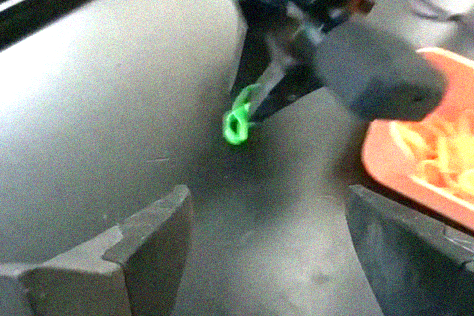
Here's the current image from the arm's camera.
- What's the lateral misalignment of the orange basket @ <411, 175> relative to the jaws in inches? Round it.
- Right 4 inches
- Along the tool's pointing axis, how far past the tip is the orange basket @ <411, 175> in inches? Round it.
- 4 inches
